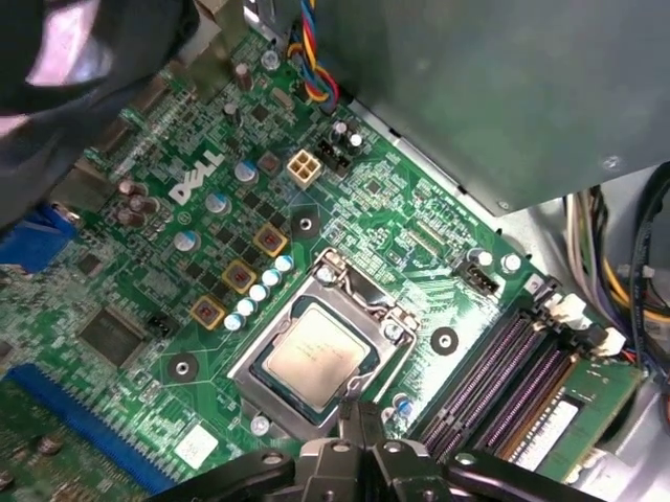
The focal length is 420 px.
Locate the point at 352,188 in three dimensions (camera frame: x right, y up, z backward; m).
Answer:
(0.007, 0.028, -0.175)

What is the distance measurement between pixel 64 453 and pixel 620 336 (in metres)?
0.205

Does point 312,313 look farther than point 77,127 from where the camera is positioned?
Yes

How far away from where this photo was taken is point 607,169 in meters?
0.114

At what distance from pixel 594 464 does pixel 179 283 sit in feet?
0.649

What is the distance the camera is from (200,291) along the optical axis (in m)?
0.166

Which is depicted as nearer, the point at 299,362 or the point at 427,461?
the point at 427,461

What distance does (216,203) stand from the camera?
0.532 feet

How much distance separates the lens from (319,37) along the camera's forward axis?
0.533 ft

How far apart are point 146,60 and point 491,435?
0.179m

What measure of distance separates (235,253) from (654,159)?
139 mm

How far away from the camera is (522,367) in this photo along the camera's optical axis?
0.170 metres

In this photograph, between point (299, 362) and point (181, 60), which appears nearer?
point (181, 60)

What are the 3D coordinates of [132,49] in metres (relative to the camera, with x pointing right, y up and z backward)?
(-0.055, 0.056, -0.111)

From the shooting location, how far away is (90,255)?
6.43 inches

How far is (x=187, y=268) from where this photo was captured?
0.546ft

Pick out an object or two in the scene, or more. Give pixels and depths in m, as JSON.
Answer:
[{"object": "green motherboard", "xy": [125, 263], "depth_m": 0.165}, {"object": "grey power-supply box", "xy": [503, 94], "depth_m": 0.119}, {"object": "cpu", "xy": [315, 356], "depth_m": 0.163}]

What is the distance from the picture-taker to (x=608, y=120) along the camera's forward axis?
0.101 metres
